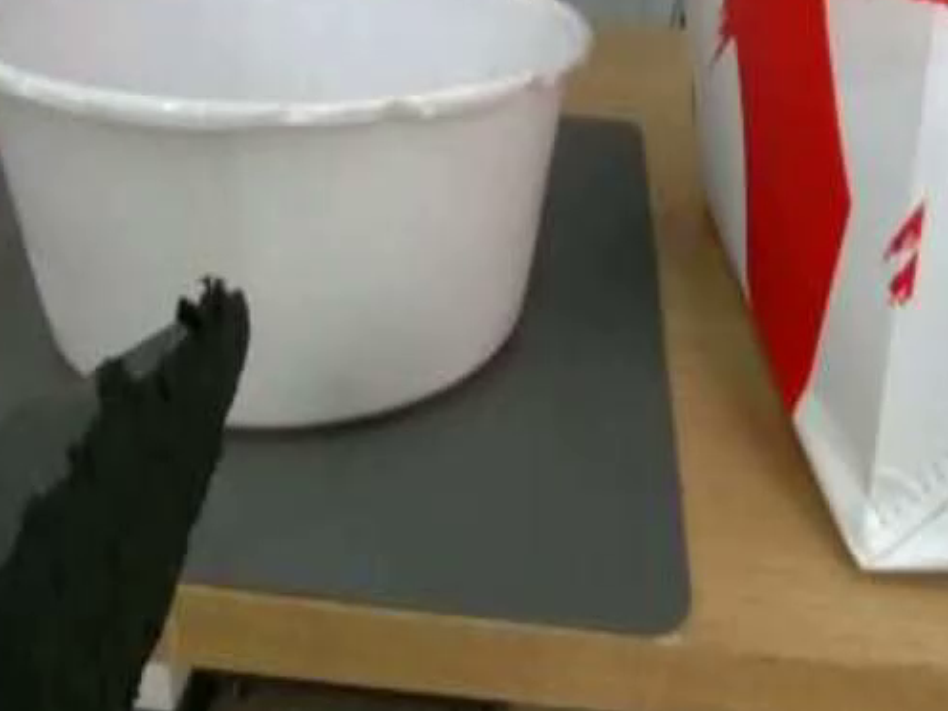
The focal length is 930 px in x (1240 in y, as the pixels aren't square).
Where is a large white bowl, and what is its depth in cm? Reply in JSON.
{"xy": [308, 127], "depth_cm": 26.1}
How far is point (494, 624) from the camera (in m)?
0.264
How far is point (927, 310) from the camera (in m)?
0.264
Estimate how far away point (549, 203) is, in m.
0.499
